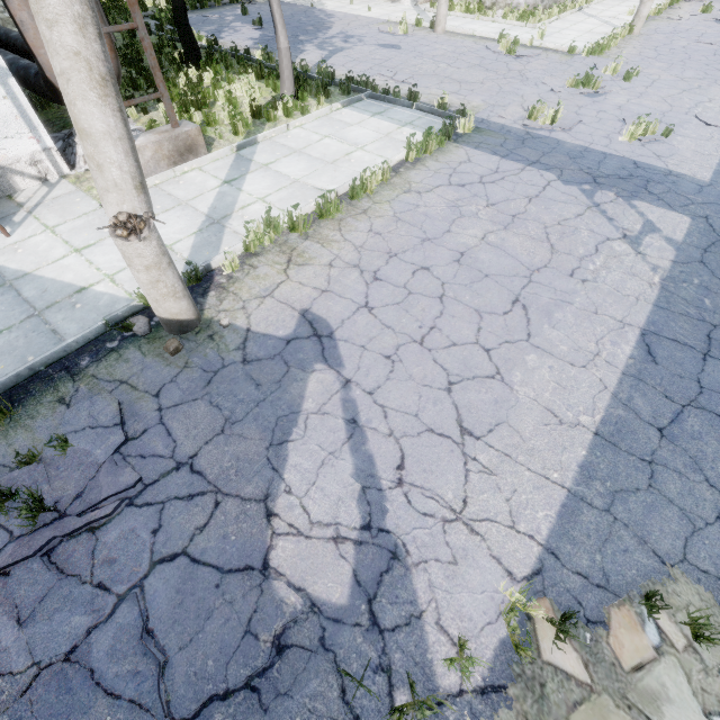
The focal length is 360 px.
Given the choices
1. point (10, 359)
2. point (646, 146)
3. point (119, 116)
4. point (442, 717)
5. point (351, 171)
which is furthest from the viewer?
point (646, 146)

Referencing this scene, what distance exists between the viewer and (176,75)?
1140cm

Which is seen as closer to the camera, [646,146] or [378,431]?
[378,431]

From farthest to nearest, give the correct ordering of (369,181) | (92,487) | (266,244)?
(369,181), (266,244), (92,487)

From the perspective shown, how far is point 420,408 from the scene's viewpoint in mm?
4098

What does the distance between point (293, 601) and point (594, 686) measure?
7.56 ft

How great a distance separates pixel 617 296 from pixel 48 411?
7530mm

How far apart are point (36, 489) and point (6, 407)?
1.26 meters

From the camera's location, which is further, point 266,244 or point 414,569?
point 266,244

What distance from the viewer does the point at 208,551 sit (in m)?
3.19

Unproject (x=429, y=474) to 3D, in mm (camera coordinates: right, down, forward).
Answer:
(698, 1152, 3633)

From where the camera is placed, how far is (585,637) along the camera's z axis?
2.79m

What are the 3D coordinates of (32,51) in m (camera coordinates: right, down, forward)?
(-6.07, -5.71, 6.66)

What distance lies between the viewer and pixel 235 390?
4223 millimetres

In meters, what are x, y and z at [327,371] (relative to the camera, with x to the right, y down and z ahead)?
(-0.39, 0.14, 4.41)

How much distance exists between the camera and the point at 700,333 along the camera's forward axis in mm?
4855

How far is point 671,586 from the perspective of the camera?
9.86 ft

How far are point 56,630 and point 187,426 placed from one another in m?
1.84

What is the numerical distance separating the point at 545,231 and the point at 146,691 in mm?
7650

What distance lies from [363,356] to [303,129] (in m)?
7.35

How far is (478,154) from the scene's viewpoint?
8203 mm

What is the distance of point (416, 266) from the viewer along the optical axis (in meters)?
5.69

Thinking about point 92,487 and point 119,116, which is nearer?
point 119,116
